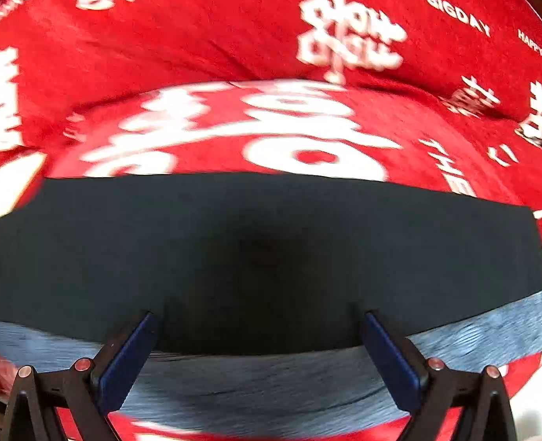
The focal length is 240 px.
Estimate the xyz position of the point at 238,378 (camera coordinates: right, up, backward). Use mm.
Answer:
(-16, -82, -107)

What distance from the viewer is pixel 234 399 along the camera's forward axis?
0.10 m

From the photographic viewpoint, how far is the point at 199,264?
14.0cm

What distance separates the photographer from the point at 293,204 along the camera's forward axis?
0.523 feet

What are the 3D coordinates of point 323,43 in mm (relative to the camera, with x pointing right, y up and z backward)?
(90, 294, -315)

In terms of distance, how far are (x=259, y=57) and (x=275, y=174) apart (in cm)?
29.4

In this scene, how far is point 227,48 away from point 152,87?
0.503 ft

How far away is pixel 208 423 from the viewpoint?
9.4 cm

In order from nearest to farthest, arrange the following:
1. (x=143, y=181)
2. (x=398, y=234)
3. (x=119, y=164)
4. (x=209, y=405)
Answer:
(x=209, y=405) → (x=398, y=234) → (x=143, y=181) → (x=119, y=164)

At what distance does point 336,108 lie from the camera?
0.30 meters

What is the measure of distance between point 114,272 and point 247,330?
100 mm

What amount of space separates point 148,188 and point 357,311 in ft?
0.57

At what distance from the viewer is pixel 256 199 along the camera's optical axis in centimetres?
16.3

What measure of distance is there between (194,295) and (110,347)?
0.06 m

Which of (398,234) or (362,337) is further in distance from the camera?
(398,234)

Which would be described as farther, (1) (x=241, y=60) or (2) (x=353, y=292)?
(1) (x=241, y=60)

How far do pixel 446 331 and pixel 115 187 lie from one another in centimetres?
27.7

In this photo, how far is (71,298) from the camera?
12.7cm

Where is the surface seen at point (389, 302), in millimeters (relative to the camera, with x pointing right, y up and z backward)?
(69, -46, -122)

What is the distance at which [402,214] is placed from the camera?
0.15 m

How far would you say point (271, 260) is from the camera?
14.0cm

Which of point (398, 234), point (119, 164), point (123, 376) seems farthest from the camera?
point (119, 164)

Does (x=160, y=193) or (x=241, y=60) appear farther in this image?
(x=241, y=60)
